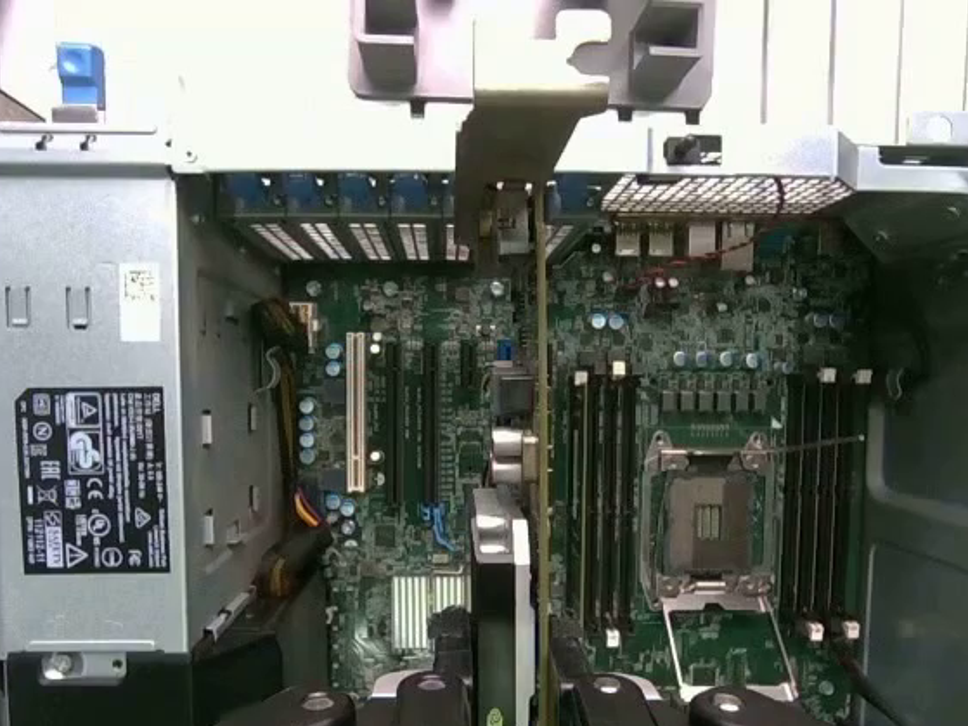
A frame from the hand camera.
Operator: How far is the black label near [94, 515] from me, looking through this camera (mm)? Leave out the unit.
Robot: 232
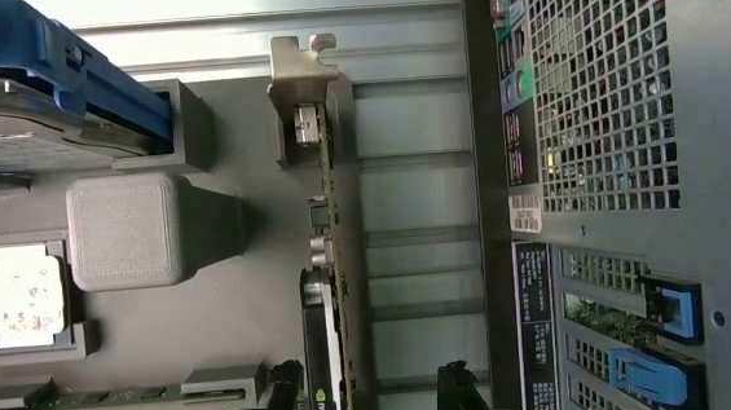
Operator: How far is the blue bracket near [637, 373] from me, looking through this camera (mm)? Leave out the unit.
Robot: 143
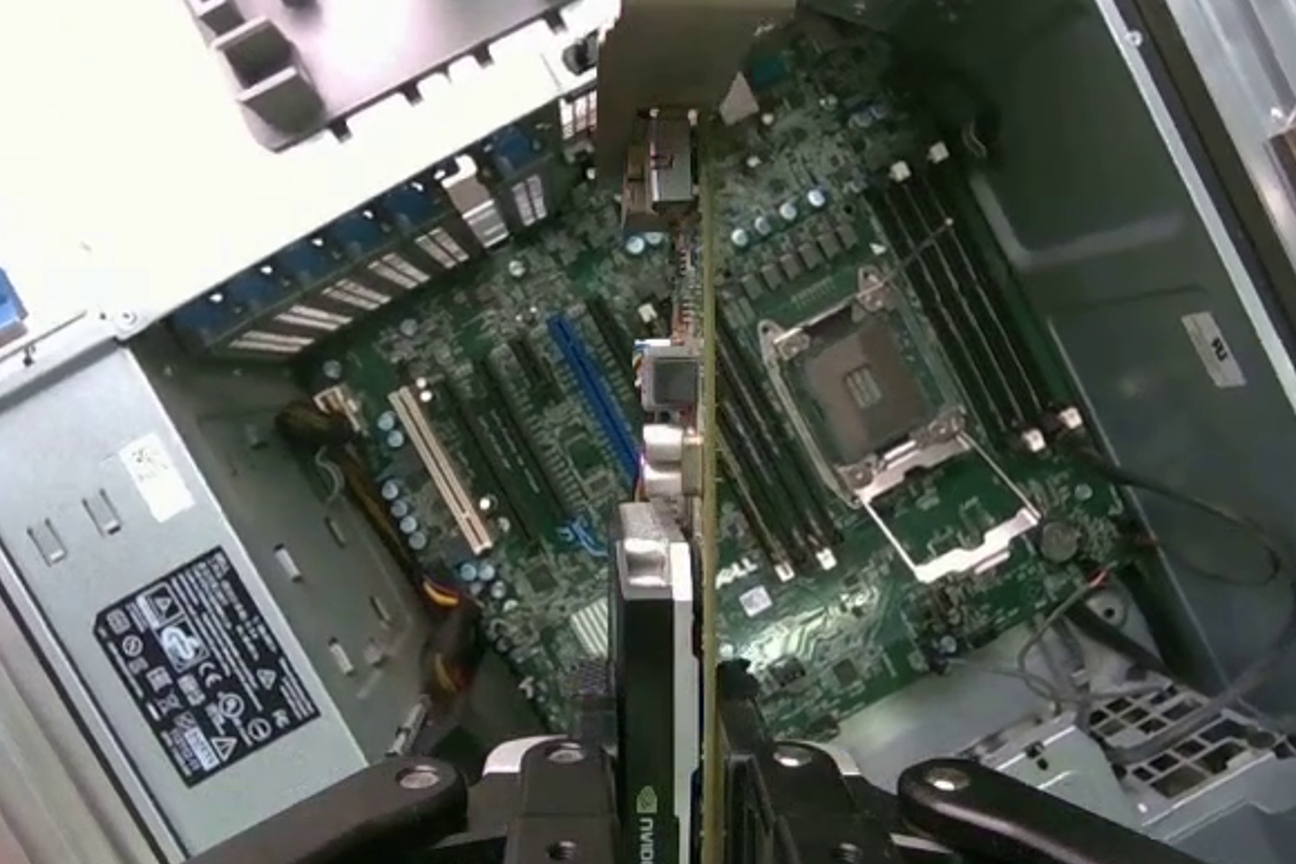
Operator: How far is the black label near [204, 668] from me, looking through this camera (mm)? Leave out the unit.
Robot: 282
